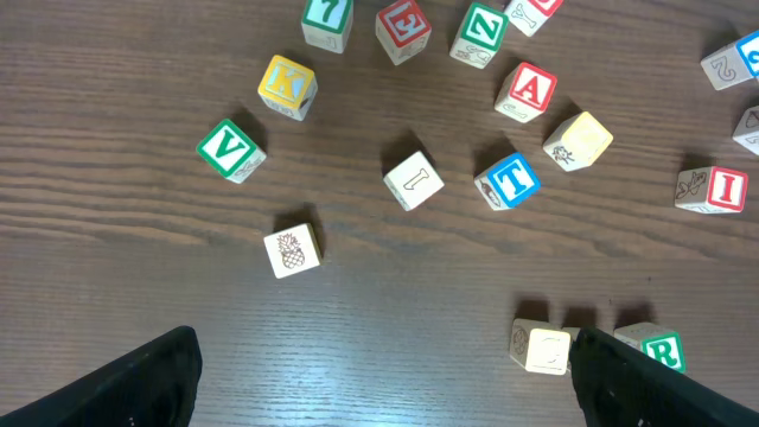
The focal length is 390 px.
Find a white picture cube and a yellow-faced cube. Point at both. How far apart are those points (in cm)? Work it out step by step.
White picture cube: pixel (713, 187), depth ≈ 28.5 cm
Yellow-faced cube: pixel (288, 88), depth ≈ 26.3 cm
Offset across the image ≈ 31.9 cm
Depth offset = 28.5 − 26.3 = 2.2 cm
Straight-line distance = √(offset across the image² + depth offset²) = √(31.9² + 2.2²) = 32.0 cm
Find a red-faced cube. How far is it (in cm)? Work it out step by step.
Position in the image: (523, 100)
Edges: (513, 118), (539, 68)
Span in pixels = √((539 − 513)² + (118 − 68)²) = 56 px
True span ≈ 4.0 cm
Depth = focal length × true span ÷ span in pixels = 390 × 4.0 ÷ 56 = 27.9 cm
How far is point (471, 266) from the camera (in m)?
0.299
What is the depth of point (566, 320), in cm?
30.4
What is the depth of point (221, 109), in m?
0.290
